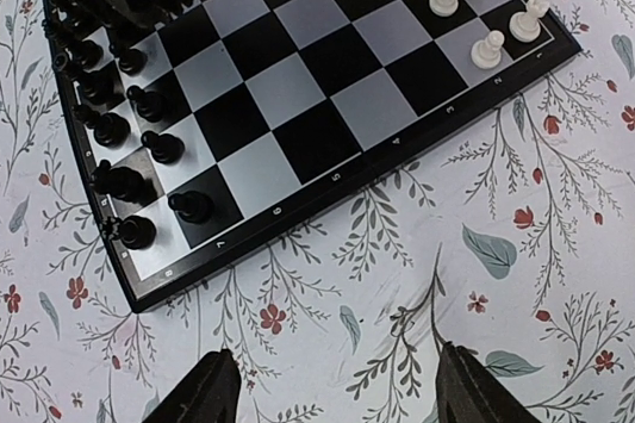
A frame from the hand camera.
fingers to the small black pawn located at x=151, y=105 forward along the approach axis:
131 millimeters.
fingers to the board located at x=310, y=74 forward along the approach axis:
140 millimeters.
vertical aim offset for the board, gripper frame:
41 millimeters up.
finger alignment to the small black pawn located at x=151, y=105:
94 millimeters left / 29 millimeters up.
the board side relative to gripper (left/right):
Left.
